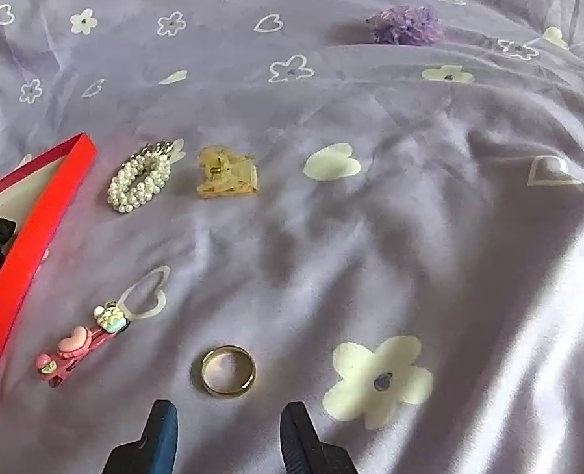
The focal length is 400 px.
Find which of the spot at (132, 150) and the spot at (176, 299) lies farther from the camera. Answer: From the camera's viewpoint, the farther of the spot at (132, 150) and the spot at (176, 299) is the spot at (132, 150).
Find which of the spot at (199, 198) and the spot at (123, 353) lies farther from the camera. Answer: From the camera's viewpoint, the farther of the spot at (199, 198) and the spot at (123, 353) is the spot at (199, 198).
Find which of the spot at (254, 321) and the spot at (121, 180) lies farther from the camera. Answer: From the camera's viewpoint, the farther of the spot at (254, 321) and the spot at (121, 180) is the spot at (121, 180).
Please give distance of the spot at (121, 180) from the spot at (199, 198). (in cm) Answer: The actual distance between the spot at (121, 180) and the spot at (199, 198) is close to 8.4cm.
